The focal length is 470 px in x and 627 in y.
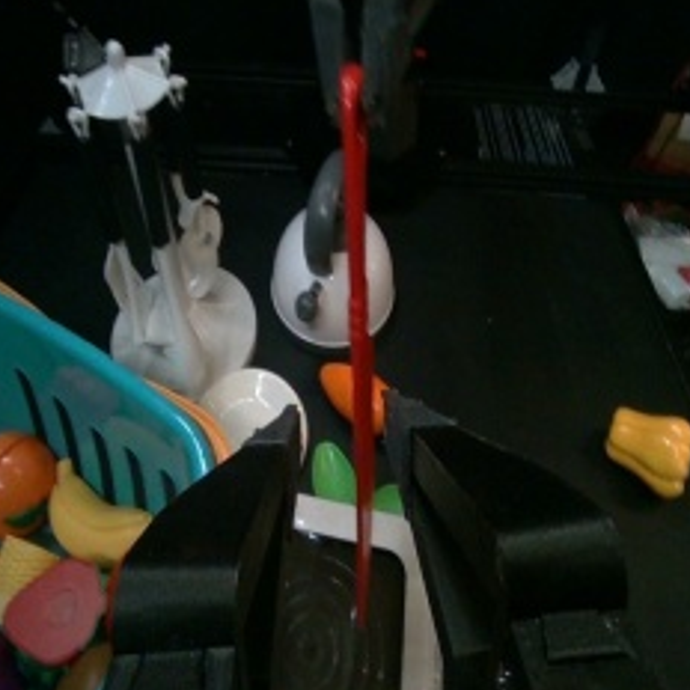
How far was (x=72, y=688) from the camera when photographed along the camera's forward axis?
251mm

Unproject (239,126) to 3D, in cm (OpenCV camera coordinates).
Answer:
(-14.9, -23.1, 65.2)

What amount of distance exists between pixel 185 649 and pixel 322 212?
0.361 metres

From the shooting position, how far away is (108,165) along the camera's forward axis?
0.314m

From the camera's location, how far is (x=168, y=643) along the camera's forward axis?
6.9cm

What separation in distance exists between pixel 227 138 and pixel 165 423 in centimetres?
44.9

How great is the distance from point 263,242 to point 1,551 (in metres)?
0.330

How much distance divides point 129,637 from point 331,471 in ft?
1.014

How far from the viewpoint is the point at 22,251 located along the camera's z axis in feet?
1.685

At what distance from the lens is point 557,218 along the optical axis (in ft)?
1.907

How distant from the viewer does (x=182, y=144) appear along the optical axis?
0.337 metres

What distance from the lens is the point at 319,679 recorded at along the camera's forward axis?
0.923ft

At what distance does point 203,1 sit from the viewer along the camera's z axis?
68.3 cm

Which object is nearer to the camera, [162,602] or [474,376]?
[162,602]

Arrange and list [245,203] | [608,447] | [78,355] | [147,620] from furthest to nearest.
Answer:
[245,203] → [608,447] → [78,355] → [147,620]

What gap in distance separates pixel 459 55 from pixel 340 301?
443 mm

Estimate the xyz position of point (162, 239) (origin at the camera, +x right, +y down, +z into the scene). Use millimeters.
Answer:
(-133, -57, 335)

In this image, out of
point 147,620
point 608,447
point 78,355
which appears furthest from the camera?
point 608,447

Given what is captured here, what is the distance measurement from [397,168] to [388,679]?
1.489ft

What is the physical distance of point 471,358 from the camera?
464 mm

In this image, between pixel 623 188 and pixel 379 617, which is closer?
pixel 379 617

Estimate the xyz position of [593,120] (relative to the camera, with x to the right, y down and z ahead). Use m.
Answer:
(0.367, -0.249, 0.693)

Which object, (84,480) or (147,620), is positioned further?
(84,480)
